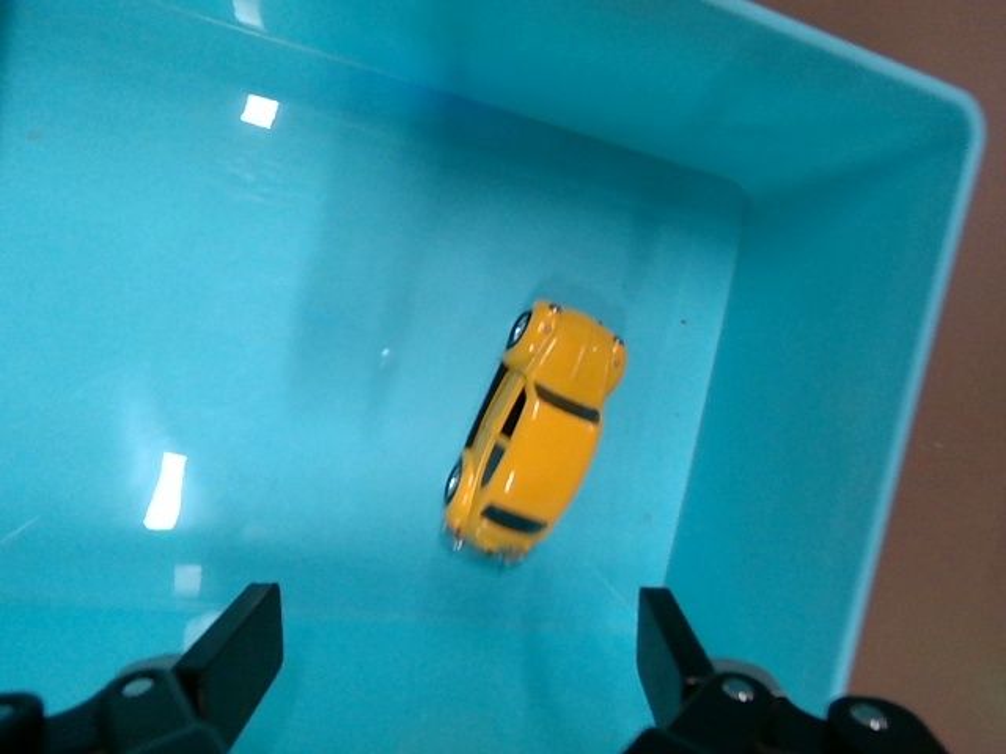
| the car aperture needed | 5.2 centimeters. |
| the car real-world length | 11.0 centimeters. |
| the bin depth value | 23.5 centimeters. |
